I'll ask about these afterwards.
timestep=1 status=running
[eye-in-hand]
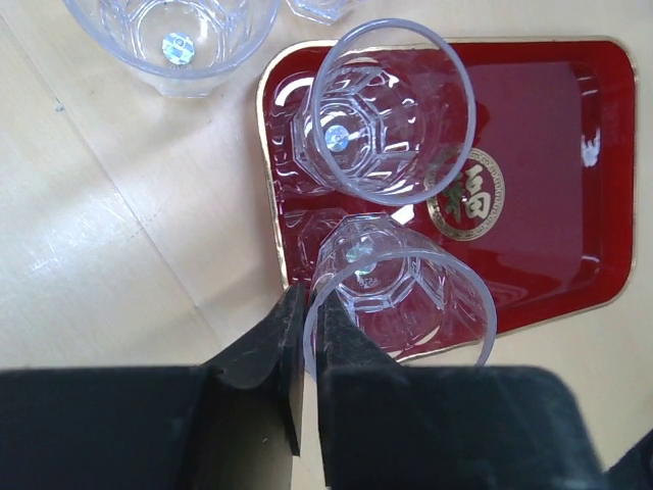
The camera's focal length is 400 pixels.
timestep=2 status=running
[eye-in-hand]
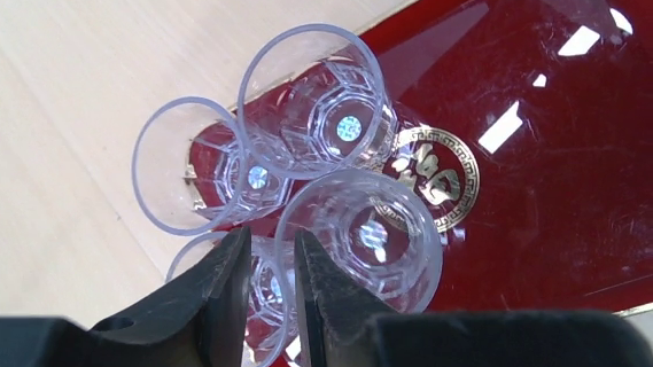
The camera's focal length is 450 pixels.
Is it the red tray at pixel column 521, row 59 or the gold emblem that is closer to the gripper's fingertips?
The gold emblem.
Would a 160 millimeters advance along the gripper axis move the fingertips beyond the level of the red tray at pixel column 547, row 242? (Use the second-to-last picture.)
Yes.
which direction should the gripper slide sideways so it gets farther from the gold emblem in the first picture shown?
Left.
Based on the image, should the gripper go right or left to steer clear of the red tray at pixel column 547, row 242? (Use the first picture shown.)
Left.
